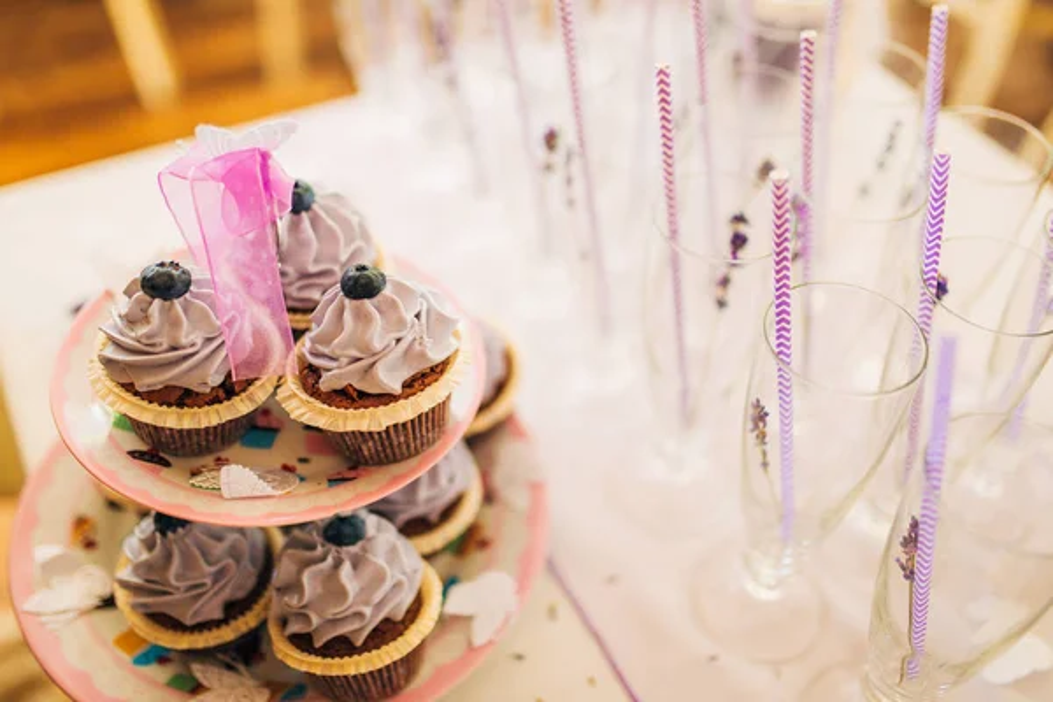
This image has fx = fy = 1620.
If I'm looking through this camera, how far away is the purple striped straw at 785,337? Roughly is fine.
Answer:
Around 0.64 m.
Is distance camera to the champagne glass at 822,462 smaller than 1 m?
Answer:
Yes.
How far away does the glass rim at 841,390 sit from the point where this was shot? Roughly is fine.
Answer:
Around 0.63 m.
Depth ordering question: the surface at 558,169 in front of the cupcake paper liner at 367,415 relative to the camera?
Answer:
No.
Find the distance between the pink ribbon bow and the camera. Roughly is fine.
Answer:
Around 0.65 m.
Tell me how far into the scene the surface at 139,315 sits, measured from the camera. Roughly is fine.
Answer:
Around 0.67 m.
